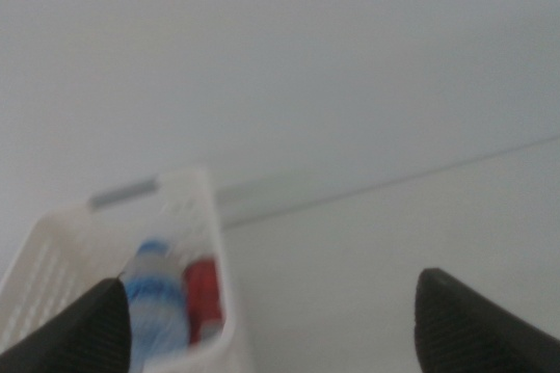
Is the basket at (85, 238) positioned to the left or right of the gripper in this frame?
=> left
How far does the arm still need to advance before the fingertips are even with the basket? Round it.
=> 0.34 m
